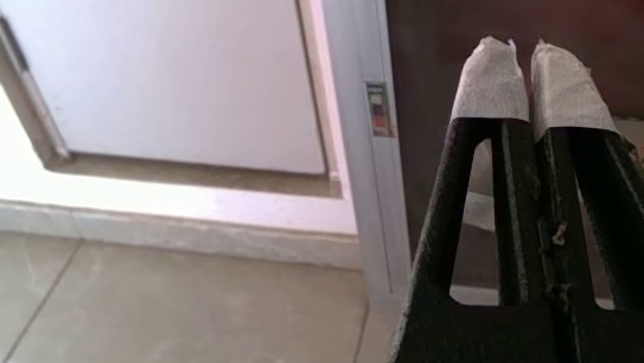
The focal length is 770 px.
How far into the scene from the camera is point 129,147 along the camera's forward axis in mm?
1454

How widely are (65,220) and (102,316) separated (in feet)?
0.719

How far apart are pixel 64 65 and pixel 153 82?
0.498 ft

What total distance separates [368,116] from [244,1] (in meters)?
0.324

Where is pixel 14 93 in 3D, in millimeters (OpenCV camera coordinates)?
(-512, -155, 1398)

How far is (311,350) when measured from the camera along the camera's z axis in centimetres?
135.9

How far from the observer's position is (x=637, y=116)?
82.4cm

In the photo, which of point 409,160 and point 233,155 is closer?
point 409,160

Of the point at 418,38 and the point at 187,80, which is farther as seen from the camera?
the point at 187,80

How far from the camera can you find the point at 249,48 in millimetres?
1208

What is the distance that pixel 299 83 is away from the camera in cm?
123.2

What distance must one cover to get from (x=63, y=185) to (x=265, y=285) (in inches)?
16.51

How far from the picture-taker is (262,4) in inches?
44.90

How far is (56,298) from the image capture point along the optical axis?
60.09 inches

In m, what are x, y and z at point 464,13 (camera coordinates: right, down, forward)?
(0.152, -0.180, 0.799)

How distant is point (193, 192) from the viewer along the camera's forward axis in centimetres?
144.6

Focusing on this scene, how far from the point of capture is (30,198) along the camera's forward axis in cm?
158.7

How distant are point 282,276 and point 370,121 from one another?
0.593m

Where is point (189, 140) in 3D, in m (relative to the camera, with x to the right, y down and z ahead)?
(-0.226, -0.075, 1.401)

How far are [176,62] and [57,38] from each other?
0.653 ft
